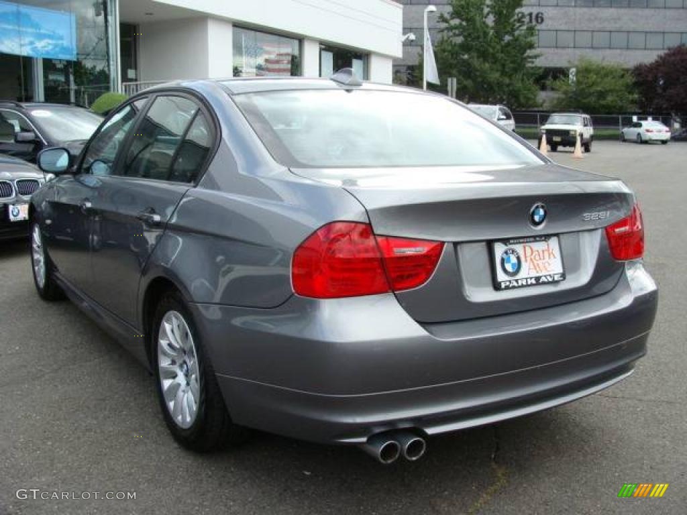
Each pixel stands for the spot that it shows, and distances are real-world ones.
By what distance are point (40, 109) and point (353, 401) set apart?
30.3 feet

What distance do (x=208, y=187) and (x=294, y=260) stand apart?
29.1 inches

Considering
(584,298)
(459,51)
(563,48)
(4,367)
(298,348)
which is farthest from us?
(563,48)

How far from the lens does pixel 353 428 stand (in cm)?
243

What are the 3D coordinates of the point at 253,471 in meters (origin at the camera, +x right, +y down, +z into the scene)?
(-0.37, 0.89, 2.98)

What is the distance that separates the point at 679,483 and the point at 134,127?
3.18m

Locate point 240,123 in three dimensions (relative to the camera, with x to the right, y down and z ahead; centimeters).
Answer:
(-44, -58, 307)

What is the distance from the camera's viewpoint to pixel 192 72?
80.2ft

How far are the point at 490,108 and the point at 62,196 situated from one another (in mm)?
28044

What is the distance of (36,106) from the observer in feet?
33.4

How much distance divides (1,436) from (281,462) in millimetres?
1334

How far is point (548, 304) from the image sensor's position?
2.75 m

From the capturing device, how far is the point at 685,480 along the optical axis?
2.91m

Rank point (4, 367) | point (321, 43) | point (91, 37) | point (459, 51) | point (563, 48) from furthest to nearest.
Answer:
point (563, 48)
point (459, 51)
point (321, 43)
point (91, 37)
point (4, 367)

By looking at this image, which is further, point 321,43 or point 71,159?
point 321,43

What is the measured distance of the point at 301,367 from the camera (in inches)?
95.8

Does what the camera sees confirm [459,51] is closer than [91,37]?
No

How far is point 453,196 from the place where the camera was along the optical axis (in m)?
2.55

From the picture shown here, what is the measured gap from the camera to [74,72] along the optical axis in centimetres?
2023

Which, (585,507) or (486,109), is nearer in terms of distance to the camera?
(585,507)

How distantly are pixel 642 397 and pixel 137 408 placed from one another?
2633 millimetres

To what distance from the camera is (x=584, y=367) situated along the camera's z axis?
2.83 meters

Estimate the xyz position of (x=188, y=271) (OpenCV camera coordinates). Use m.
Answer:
(-0.63, 0.06, 2.90)
